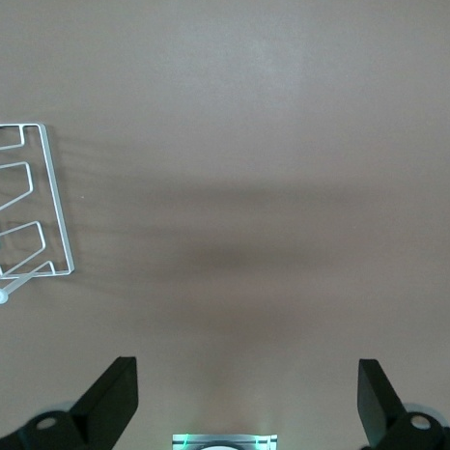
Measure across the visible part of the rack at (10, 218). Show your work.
Physical size: about 24.0 cm
Opposite edges: (17, 123), (17, 287)
Size in pixels = 287 - 123 = 164 px
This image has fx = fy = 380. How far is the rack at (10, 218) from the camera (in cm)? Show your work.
Distance = focal length * physical size / size in pixels = 380 * 24.0 / 164 = 55.6 cm
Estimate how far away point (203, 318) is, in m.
0.625
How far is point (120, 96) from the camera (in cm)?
52.2
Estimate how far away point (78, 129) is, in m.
0.532
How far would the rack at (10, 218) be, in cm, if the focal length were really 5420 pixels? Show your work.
Distance = focal length * physical size / size in pixels = 5420 * 24.0 / 164 = 793.2 cm
